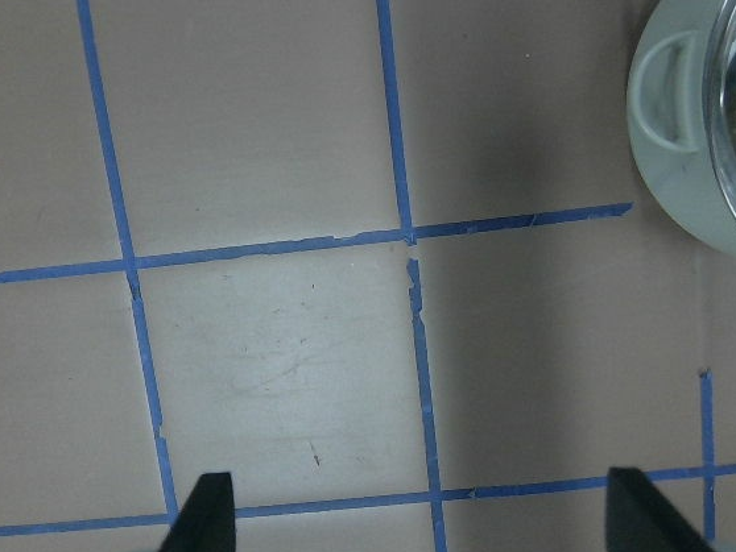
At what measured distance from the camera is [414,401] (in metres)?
0.53

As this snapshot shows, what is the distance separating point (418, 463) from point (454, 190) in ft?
0.79

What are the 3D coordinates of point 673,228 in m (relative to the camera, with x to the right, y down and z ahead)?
(0.250, -0.039, 0.500)

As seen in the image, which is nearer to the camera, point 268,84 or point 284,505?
point 268,84

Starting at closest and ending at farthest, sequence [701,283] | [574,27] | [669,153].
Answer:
[669,153], [574,27], [701,283]

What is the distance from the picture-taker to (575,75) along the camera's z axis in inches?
18.93

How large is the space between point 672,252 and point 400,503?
1.045ft

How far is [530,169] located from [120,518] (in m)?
0.48

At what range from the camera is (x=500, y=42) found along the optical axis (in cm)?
47.8

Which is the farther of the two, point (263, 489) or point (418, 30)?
point (263, 489)

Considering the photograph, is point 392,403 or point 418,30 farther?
point 392,403

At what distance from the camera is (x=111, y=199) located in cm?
50.9

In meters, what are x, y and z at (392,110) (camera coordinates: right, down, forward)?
(0.020, -0.134, 0.490)

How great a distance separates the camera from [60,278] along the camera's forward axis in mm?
523

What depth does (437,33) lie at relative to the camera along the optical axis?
47.8 centimetres

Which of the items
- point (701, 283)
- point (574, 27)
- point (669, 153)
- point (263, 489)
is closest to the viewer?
point (669, 153)

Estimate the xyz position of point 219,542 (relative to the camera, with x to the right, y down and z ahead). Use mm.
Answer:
(-32, 58, 133)

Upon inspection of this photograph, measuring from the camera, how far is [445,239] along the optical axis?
0.51 metres

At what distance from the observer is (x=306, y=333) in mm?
525

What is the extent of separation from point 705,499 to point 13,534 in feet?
2.06

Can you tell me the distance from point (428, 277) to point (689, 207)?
200 mm

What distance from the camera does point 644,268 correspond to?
507 mm

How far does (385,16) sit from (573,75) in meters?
0.15
